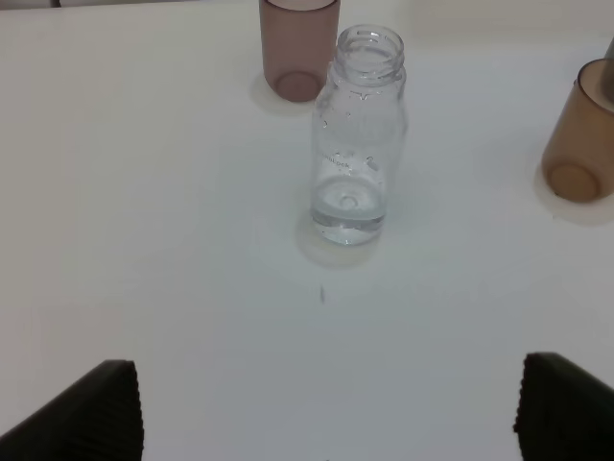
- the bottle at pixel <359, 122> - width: 61 mm.
